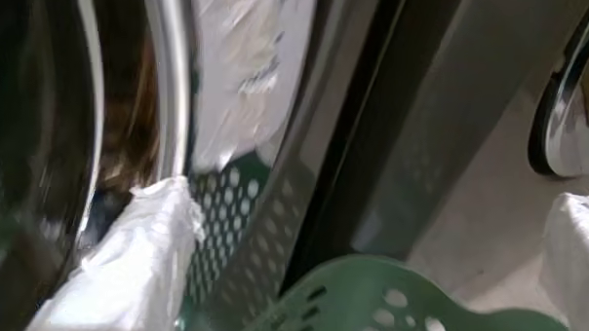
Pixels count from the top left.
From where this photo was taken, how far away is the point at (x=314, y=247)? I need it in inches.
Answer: 17.9 in.
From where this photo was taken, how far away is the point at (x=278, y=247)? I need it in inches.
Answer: 14.2 in.
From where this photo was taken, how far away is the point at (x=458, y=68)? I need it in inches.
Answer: 12.9 in.
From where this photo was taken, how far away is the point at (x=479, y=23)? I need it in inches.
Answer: 12.1 in.
